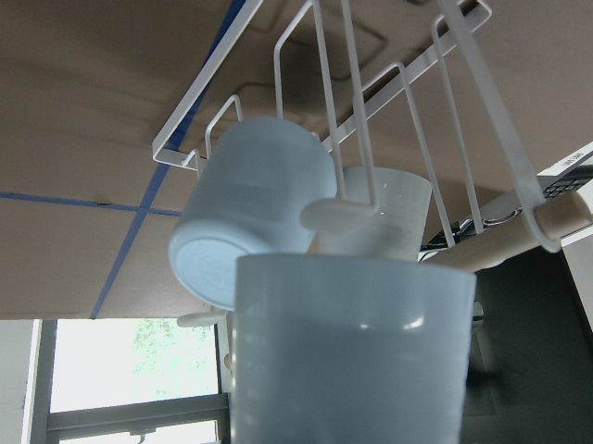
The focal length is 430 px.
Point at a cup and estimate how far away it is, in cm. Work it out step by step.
Position in the image: (269, 168)
Endpoints: (209, 302), (298, 125)
Size in pixels = sqrt((298 - 209)^2 + (302 - 125)^2) = 198 px
Physical size ≈ 10.0 cm
Depth = focal length * physical size / size in pixels = 430 * 10.0 / 198 = 21.7 cm
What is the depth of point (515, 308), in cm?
59.4
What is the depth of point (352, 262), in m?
0.109
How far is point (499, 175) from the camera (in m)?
0.484
